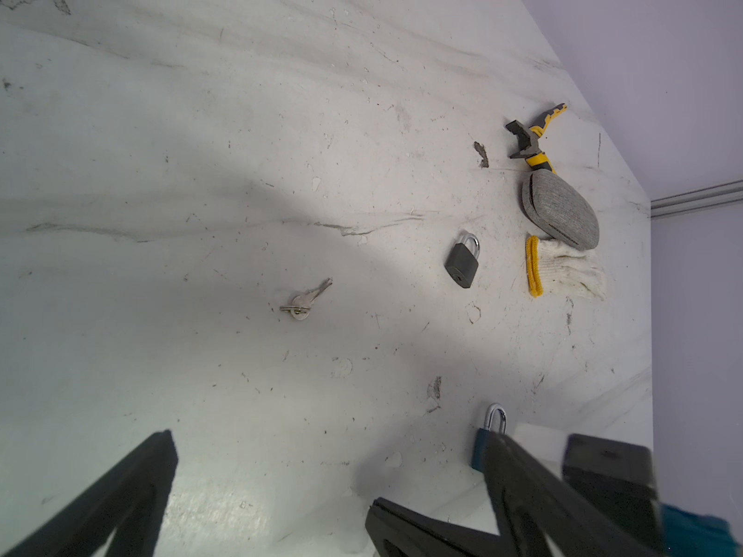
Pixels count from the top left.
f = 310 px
Q: From the wrist camera's view, on which side of the gripper, left or right, could another object sit without sharing the white glove's side?
A: left
Q: If you were aiming the camera, would you swing it left or right to put the white glove dead centre?
A: right
Q: Does the yellow cuff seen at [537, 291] appear somewhere other than right of the photo's centre?
A: no
